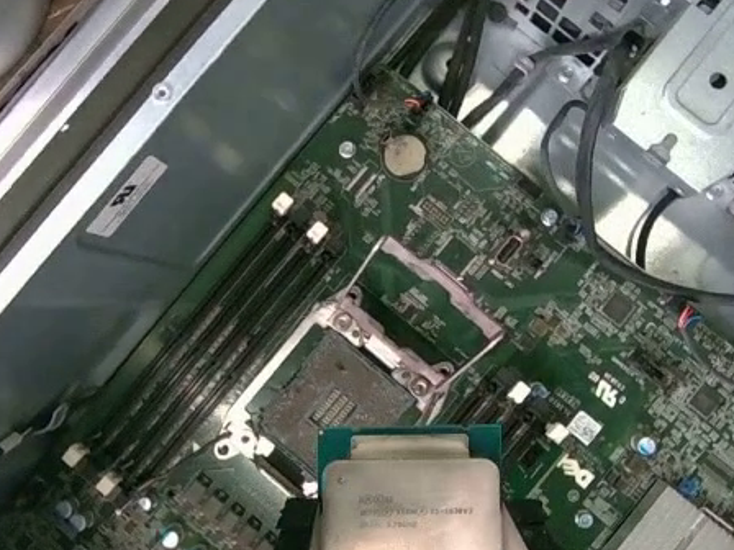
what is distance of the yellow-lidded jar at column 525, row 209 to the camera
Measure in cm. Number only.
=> Not in this picture
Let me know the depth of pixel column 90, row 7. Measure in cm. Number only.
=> 33.8
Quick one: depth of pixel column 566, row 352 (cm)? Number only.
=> 30.1
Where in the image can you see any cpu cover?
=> column 451, row 297
